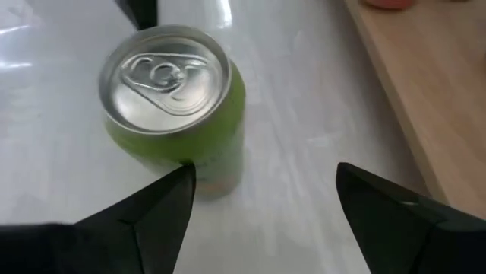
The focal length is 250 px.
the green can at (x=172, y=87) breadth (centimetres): 5.8
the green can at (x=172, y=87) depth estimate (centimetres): 10.3
